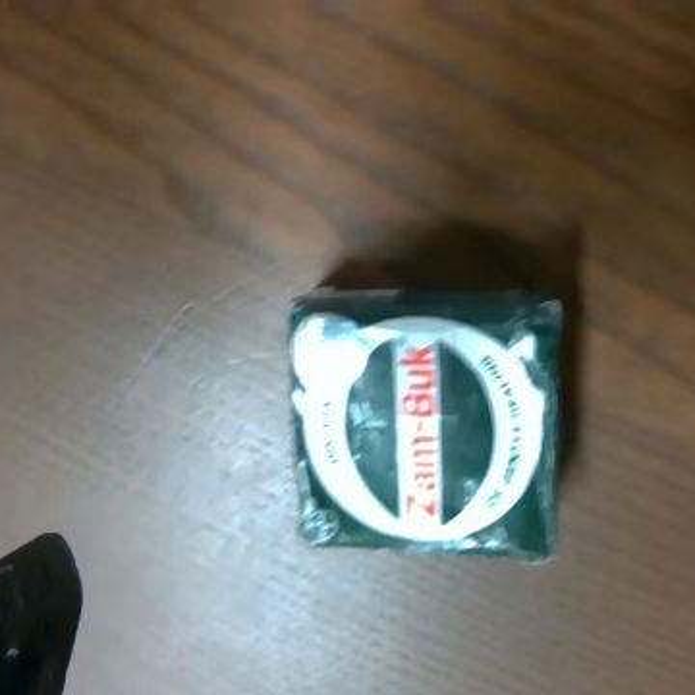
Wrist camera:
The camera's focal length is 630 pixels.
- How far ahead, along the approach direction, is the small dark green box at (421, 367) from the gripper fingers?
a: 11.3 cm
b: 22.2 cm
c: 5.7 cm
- c
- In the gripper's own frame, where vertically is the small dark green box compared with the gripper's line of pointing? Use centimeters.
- 0.6 cm up
